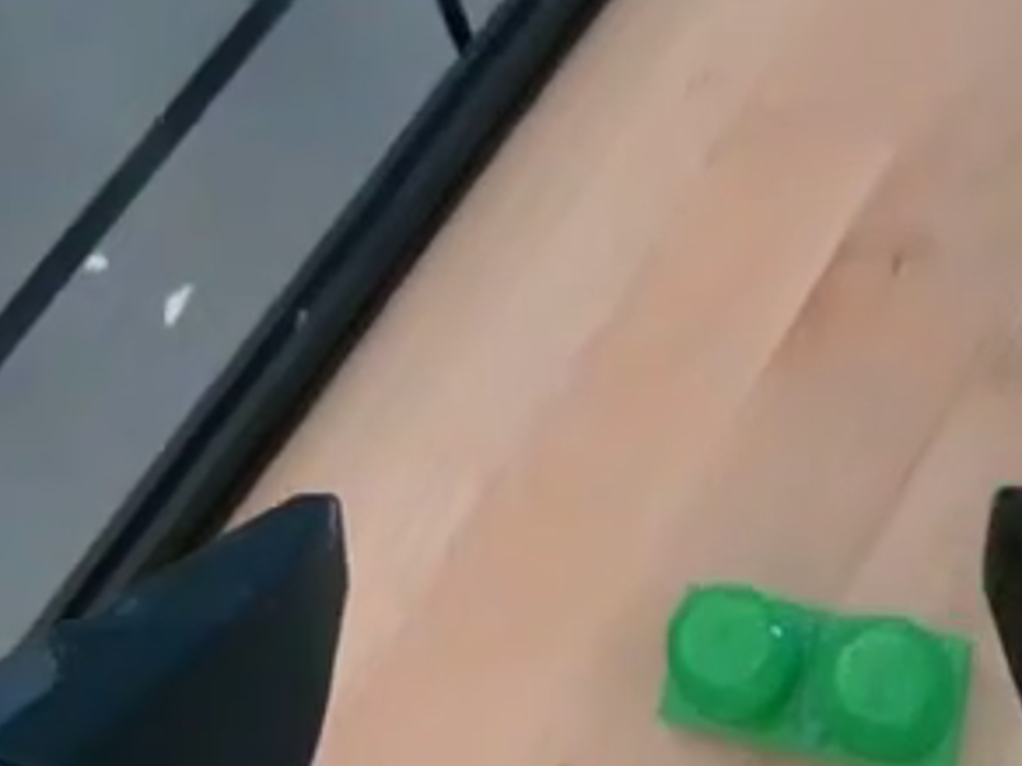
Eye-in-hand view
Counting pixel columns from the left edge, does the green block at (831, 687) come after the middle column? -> yes
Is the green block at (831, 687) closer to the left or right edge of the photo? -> right
